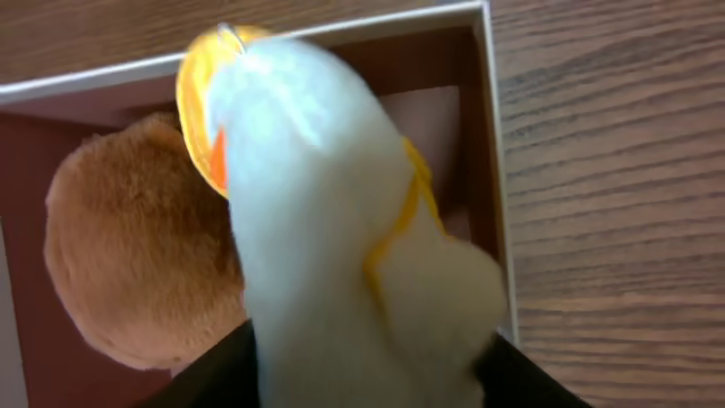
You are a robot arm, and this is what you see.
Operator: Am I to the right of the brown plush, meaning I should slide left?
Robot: Yes.
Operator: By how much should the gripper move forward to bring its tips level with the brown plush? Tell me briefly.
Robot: About 3.9 cm.
